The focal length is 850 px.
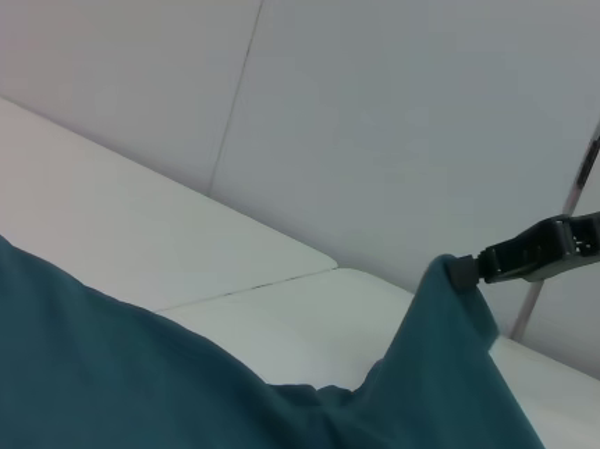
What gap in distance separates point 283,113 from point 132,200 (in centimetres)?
18.7

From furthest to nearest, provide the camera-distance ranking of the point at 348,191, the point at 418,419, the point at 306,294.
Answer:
1. the point at 348,191
2. the point at 306,294
3. the point at 418,419

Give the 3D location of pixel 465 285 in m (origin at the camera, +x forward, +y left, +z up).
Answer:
(0.505, -0.100, -0.037)

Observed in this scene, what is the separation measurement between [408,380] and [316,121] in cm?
46.6

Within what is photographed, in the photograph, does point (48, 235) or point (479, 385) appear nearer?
point (479, 385)

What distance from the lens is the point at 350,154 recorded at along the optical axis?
2.907 feet

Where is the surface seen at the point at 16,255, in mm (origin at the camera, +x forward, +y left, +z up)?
(608, 200, -22)

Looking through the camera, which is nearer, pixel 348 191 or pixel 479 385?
pixel 479 385

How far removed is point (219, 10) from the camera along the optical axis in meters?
0.943

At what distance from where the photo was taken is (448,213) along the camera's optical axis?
0.840 m

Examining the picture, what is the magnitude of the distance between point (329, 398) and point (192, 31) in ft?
1.825

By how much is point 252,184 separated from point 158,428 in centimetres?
52.2

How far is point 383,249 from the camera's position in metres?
0.878

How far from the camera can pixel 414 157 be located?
85.2 cm

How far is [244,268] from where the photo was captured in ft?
2.525

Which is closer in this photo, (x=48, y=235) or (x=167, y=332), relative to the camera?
(x=167, y=332)

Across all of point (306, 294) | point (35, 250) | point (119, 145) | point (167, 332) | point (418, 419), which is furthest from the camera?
point (119, 145)

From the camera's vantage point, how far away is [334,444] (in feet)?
1.516

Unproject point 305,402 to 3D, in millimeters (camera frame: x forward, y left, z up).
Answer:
(521, -3, -110)

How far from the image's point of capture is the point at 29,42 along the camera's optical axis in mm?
1078

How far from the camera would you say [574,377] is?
75.7 centimetres

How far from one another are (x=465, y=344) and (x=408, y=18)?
44.2 cm

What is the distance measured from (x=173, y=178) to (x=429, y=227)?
1.057ft
